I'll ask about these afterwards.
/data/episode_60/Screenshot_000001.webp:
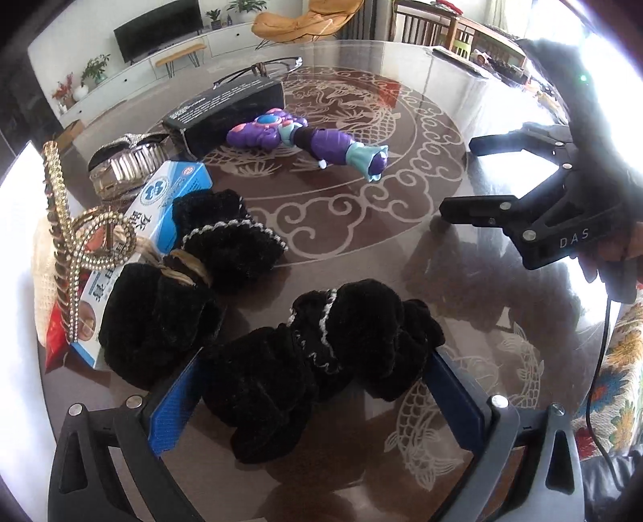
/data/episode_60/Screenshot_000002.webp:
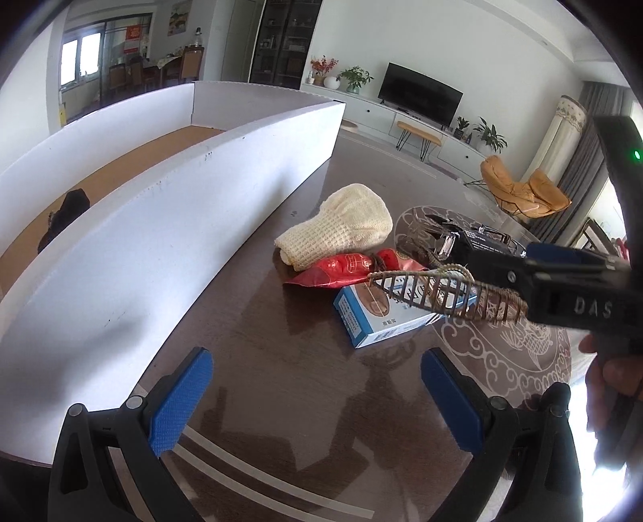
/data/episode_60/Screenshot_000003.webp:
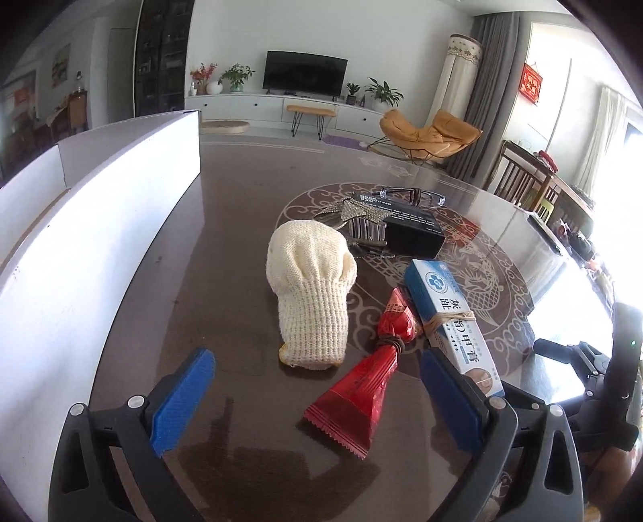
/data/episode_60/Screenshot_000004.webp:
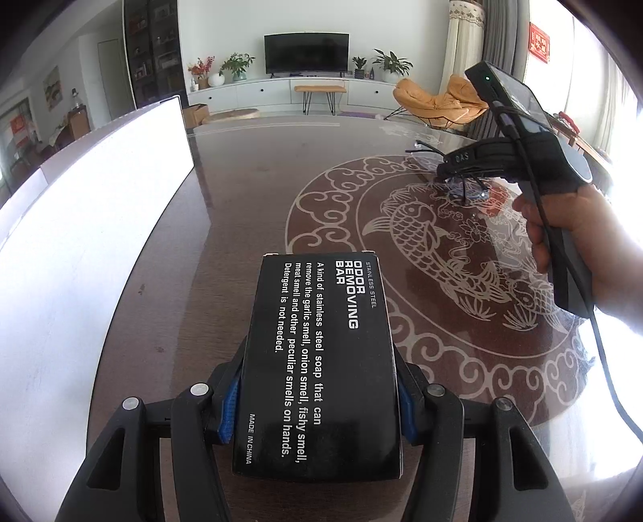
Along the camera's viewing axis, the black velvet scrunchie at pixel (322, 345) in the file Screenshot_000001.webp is 9.6 cm out.
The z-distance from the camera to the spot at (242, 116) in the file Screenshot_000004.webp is 191.4 cm.
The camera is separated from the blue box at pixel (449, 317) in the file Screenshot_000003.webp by 17.1 cm.
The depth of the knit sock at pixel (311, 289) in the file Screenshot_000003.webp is 15.2 cm.
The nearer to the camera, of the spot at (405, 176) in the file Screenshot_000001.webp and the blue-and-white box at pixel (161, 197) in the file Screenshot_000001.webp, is the blue-and-white box at pixel (161, 197) in the file Screenshot_000001.webp.
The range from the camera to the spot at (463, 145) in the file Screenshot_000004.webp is 34.8 cm.
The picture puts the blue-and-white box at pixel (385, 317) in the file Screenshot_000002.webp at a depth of 16.2 cm.
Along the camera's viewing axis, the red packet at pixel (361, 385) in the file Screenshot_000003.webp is 12.0 cm out.
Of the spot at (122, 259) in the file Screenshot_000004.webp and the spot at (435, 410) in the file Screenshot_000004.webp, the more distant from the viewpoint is the spot at (122, 259) in the file Screenshot_000004.webp.
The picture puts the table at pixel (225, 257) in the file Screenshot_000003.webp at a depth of 20.6 cm.
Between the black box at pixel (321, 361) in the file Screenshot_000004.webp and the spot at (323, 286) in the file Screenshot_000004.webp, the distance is 3.6 cm.
